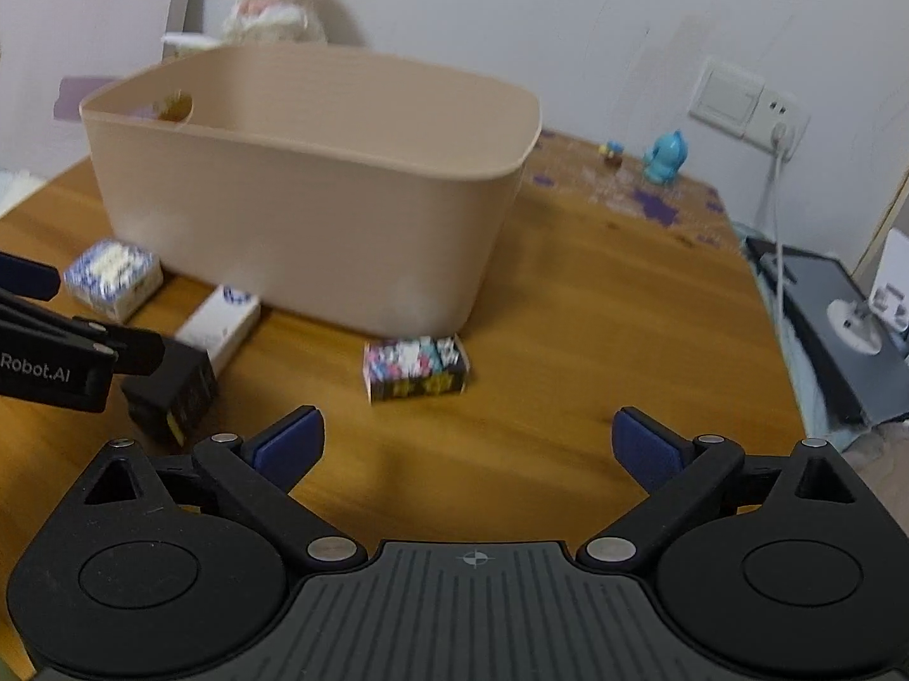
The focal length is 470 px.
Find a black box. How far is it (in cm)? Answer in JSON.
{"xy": [174, 397], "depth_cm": 17.9}
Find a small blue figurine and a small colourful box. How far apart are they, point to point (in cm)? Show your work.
Small blue figurine: pixel (665, 166), depth ≈ 54.0 cm
Small colourful box: pixel (418, 368), depth ≈ 23.3 cm
Difference in the image plane ≈ 33.3 cm
Depth difference = 54.0 − 23.3 = 30.7 cm
Distance = √(difference in the image plane² + depth difference²) = √(33.3² + 30.7²) = 45.3 cm
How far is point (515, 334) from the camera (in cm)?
30.0
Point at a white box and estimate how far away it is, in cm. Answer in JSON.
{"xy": [222, 324], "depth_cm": 23.8}
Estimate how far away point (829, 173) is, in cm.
54.4
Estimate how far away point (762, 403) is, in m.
0.29
